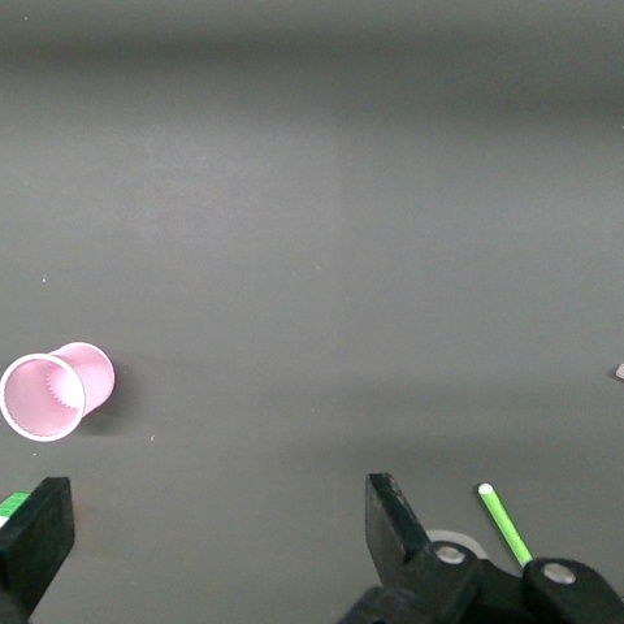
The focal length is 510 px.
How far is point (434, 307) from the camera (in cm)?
55.6
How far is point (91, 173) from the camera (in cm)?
57.1
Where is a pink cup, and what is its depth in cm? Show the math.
Pixel: (53, 389)
Edge pixels: (2, 408), (114, 377)
Span in the image = √((114 − 2)² + (408 − 377)²) = 116 px
Real span ≈ 12.2 cm
Depth = focal length × real span / span in the image = 510 × 12.2 / 116 = 53.6 cm
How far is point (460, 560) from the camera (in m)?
0.102
